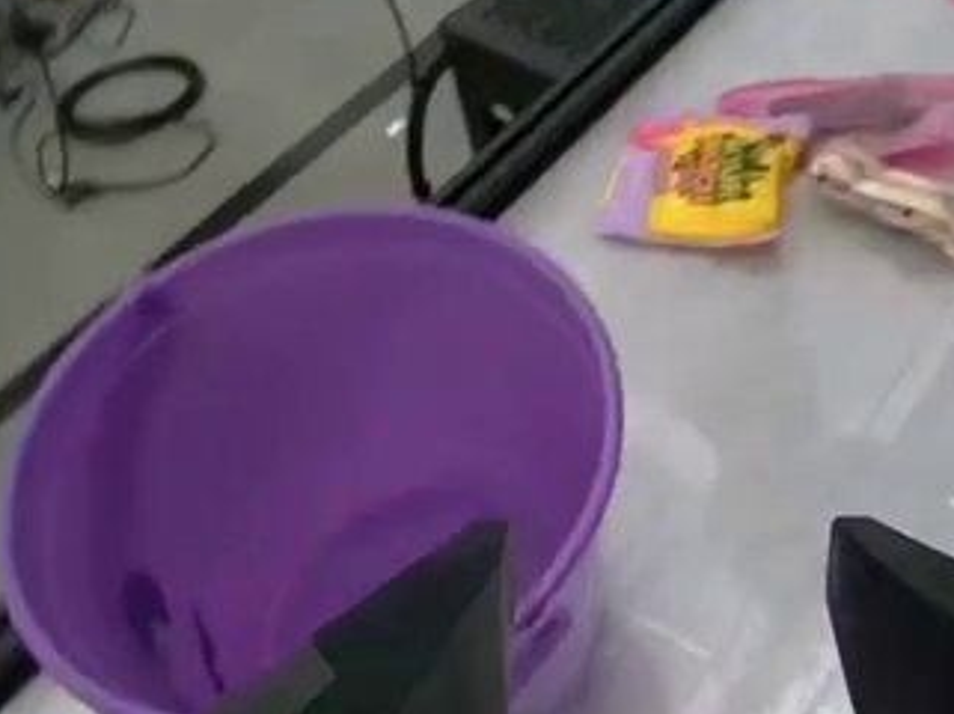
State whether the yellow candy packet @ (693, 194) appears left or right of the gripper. right
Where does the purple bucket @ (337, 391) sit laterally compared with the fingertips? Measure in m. left 0.088 m
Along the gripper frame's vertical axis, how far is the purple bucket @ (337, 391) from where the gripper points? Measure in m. down 0.040 m
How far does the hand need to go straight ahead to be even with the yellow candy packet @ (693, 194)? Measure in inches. 12.6 in
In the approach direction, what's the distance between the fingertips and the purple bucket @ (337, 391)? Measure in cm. 18.6 cm
